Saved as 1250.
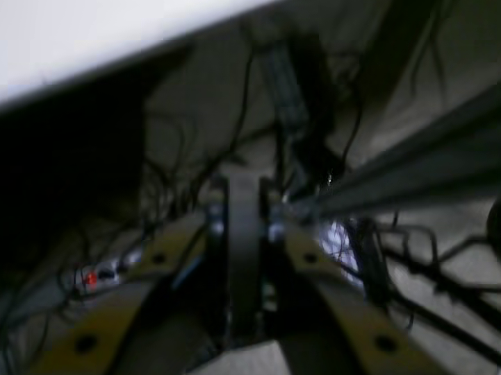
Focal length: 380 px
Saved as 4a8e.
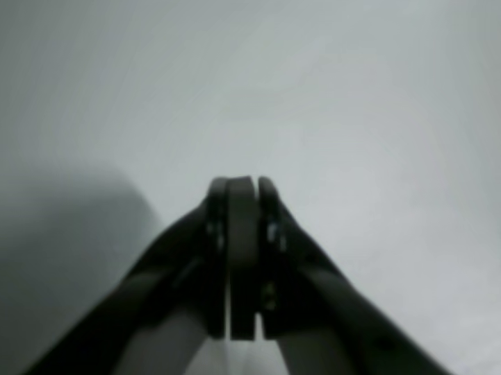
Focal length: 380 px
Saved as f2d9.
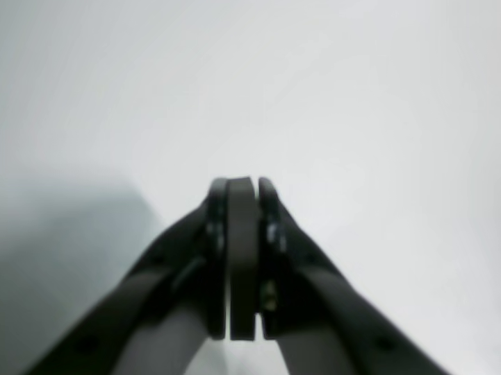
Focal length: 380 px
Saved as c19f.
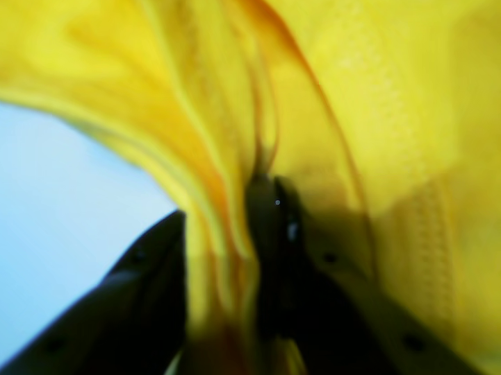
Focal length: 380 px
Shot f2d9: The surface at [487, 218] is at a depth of 16.3 cm.
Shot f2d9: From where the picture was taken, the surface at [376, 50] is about 19.2 cm away.
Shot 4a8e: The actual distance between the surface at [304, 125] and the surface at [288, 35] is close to 5.1 cm.
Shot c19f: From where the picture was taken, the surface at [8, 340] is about 20.6 cm away.
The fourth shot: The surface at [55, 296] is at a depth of 18.6 cm.
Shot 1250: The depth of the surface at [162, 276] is 7.4 cm.
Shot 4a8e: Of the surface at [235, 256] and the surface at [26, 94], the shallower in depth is the surface at [235, 256].
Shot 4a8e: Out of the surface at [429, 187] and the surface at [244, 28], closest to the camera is the surface at [429, 187].
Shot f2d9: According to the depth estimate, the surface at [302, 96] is 18.4 cm from the camera.
